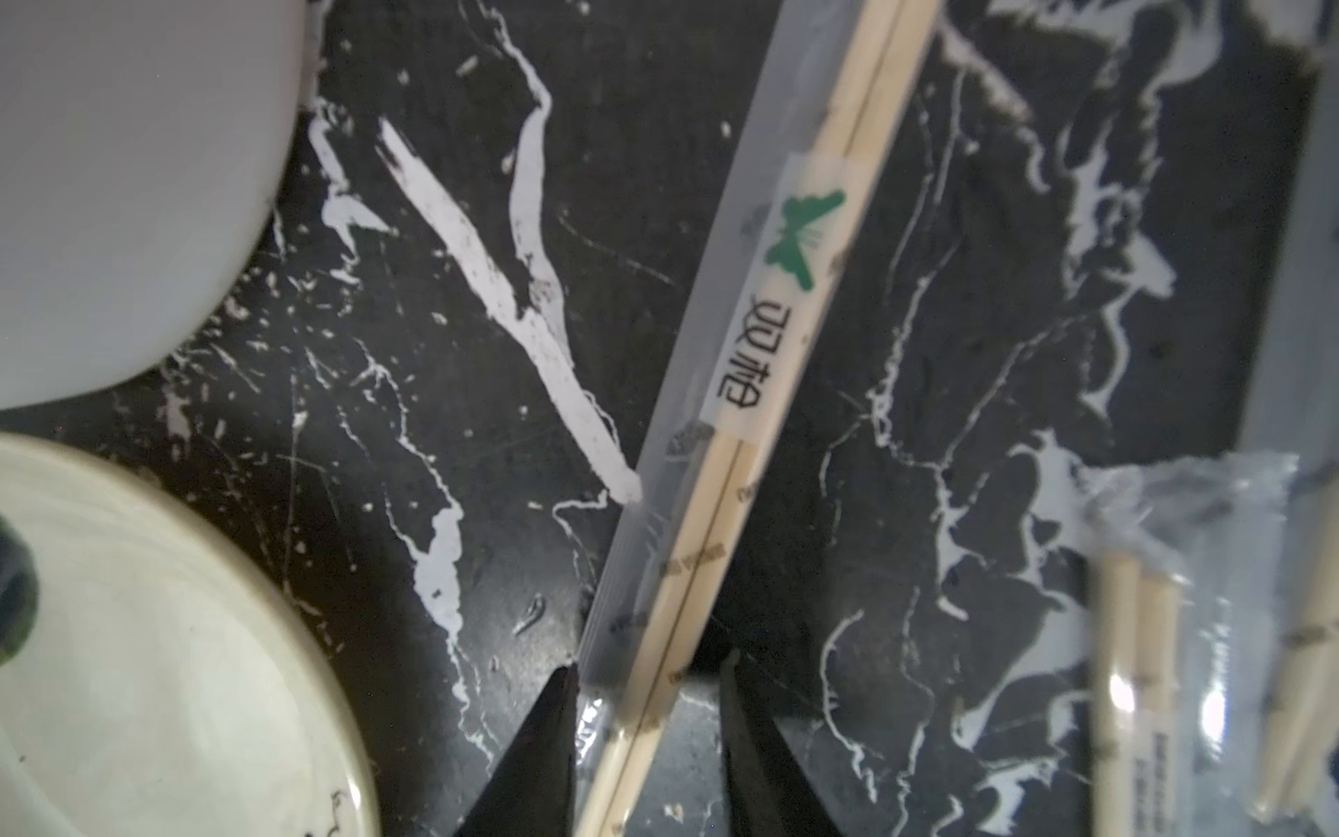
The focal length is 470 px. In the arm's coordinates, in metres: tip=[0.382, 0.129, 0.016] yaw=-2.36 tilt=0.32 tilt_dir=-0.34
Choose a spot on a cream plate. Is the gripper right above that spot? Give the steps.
Cream plate: at (178, 722)
Where the gripper would land: (675, 695)
Error right in the image ≈ -0.122 m
Error up in the image ≈ -0.020 m
Image right, in the arm's axes = (cos(yaw), sin(yaw)) = (cos(-2.36), sin(-2.36)) = (-0.710, -0.704)
Image up, in the arm's axes = (-sin(yaw), cos(yaw)) = (0.704, -0.710)
Move = error right × image right + error up × image up = -0.122 × (-0.710, -0.704) + (-0.020) × (0.704, -0.710) = (0.073, 0.100) m
Goal = tip + move = (0.382, 0.129) + (0.073, 0.100) = (0.455, 0.229) m
Length of the move = √(0.073² + 0.100²) = 0.124 m
Lined up (within 0.02 m)? 0.124 ≥ 0.02, so no
